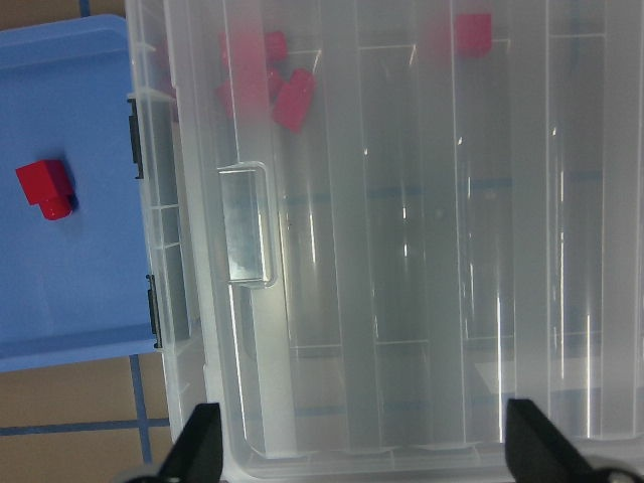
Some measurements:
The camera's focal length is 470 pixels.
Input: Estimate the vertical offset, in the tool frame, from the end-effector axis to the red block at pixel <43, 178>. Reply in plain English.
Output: For the arm to point straight at the red block at pixel <43, 178>, its up/down shift in gripper coordinates is 87 millimeters up.
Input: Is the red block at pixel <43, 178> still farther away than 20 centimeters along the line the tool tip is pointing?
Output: yes
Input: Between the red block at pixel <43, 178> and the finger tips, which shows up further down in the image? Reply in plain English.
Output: The finger tips are further down in the image.
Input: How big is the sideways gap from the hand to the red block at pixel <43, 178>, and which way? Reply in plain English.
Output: The sideways correction needed to align the end effector with the red block at pixel <43, 178> is 289 millimeters left.
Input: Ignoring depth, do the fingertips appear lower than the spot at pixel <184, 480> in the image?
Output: No.
